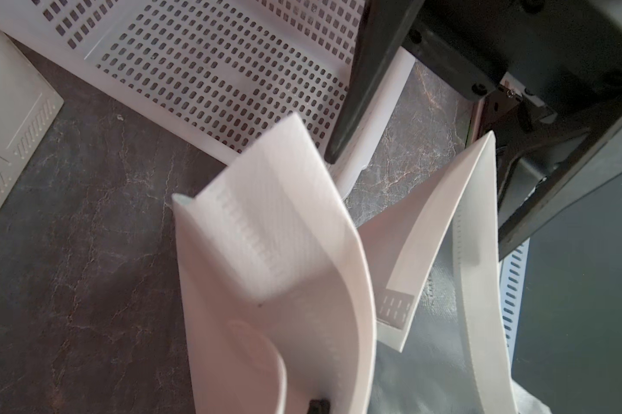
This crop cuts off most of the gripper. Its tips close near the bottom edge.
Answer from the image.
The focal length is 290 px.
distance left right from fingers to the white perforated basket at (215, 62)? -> Left 14 centimeters.
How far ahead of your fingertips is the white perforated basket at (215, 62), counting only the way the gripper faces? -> 35 centimeters.
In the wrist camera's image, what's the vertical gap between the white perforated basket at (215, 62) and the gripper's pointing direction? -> Up 12 centimeters.
